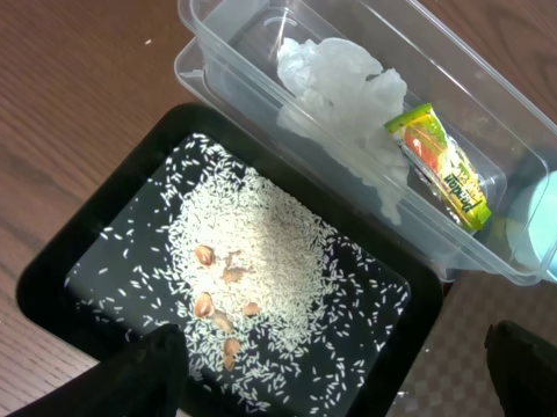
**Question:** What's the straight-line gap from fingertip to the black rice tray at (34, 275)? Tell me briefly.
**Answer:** It's 26.5 centimetres.

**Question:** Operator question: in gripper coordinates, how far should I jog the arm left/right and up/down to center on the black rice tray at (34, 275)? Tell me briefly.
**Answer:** Shift 20.8 centimetres left and 8.3 centimetres down.

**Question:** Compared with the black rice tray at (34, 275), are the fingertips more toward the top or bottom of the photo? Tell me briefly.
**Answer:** The fingertips are closer to the bottom edge than the black rice tray at (34, 275).

